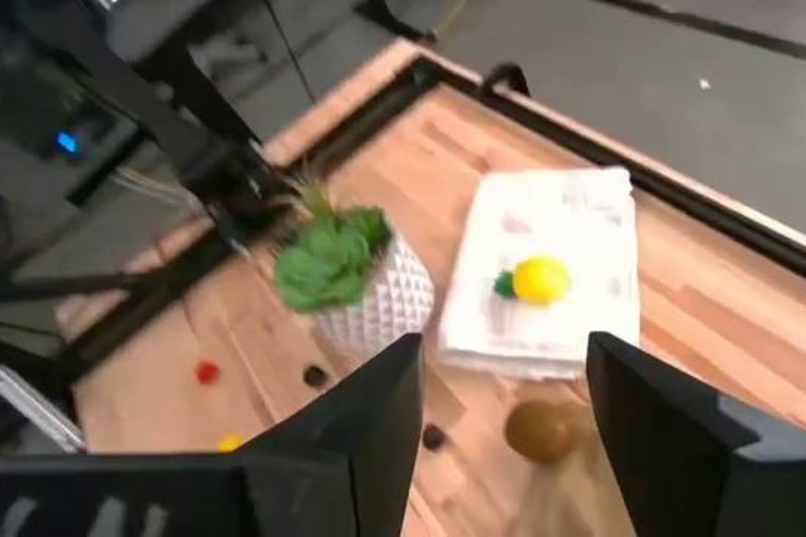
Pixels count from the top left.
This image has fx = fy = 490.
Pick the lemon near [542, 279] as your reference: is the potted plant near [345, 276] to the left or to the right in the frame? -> left
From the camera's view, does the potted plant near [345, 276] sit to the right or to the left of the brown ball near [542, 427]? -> left
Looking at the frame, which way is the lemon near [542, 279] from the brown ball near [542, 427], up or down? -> up
